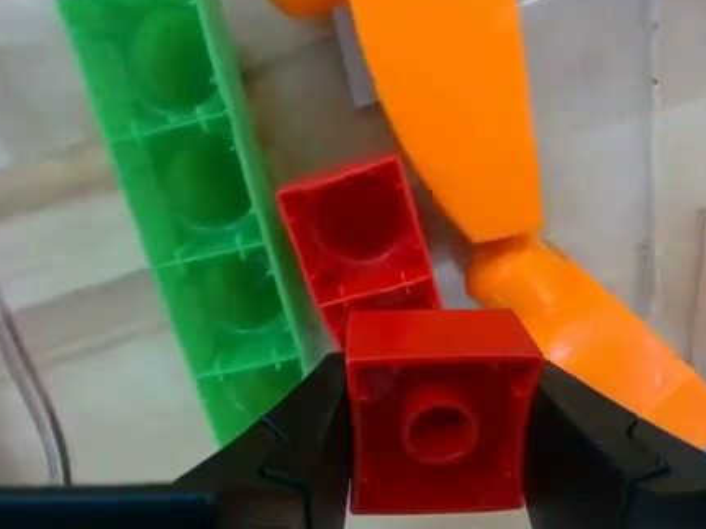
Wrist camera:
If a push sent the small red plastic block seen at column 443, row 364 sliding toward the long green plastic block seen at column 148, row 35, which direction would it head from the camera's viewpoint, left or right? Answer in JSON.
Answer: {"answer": "left"}
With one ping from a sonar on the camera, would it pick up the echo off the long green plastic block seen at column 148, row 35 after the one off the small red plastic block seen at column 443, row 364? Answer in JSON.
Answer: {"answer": "yes"}
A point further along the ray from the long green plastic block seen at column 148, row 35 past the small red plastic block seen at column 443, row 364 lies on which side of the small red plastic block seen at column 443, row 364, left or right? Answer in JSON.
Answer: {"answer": "right"}
